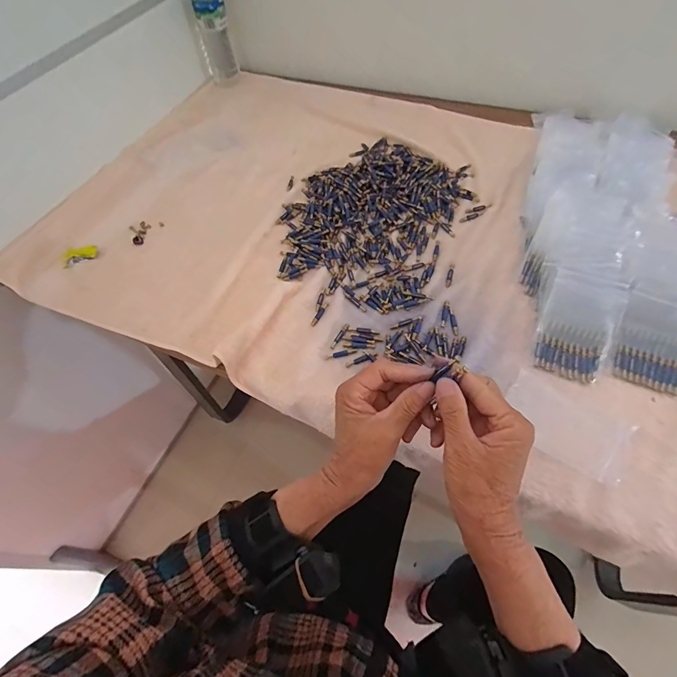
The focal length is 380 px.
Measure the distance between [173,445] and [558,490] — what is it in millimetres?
1126

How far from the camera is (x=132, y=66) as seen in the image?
0.715 meters

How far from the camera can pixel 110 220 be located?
634 mm

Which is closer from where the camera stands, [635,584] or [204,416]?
[635,584]

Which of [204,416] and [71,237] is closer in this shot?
[71,237]

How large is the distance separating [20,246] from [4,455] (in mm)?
439

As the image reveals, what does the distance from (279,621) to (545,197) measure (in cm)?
59.9

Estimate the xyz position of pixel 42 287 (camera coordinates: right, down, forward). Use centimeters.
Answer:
(-43.1, -7.4, 55.4)

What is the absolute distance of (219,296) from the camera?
0.522 meters

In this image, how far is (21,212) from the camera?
2.254ft

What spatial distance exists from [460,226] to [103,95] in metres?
0.681

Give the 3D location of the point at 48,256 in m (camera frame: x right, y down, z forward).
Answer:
(-0.456, -0.128, 0.598)

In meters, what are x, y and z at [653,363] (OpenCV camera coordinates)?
(0.352, 0.028, 0.425)

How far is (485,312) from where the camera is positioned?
481mm

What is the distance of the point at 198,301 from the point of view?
517mm

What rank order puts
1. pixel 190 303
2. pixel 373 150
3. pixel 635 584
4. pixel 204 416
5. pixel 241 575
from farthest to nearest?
pixel 204 416
pixel 635 584
pixel 373 150
pixel 190 303
pixel 241 575

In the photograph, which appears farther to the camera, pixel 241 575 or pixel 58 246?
pixel 58 246

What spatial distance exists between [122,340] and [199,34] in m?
0.669

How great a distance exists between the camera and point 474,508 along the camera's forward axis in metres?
0.261

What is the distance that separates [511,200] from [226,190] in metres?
0.463

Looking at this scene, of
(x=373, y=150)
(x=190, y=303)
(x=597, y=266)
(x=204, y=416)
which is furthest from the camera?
(x=204, y=416)

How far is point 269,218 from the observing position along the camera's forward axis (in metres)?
0.605

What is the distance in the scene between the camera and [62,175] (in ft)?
2.339
